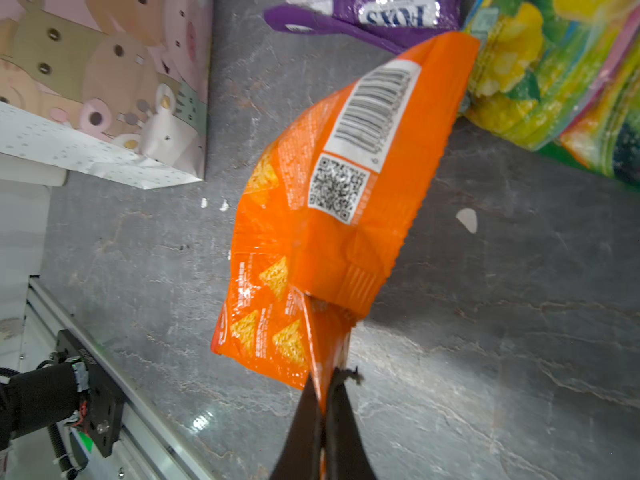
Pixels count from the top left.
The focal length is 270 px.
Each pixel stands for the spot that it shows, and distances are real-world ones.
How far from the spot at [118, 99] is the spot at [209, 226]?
10.9 centimetres
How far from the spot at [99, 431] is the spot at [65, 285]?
24.6 centimetres
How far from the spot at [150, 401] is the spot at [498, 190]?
36.3 centimetres
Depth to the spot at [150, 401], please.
29.6 centimetres
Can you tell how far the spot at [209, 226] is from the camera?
25.1 centimetres
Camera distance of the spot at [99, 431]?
31.2 centimetres
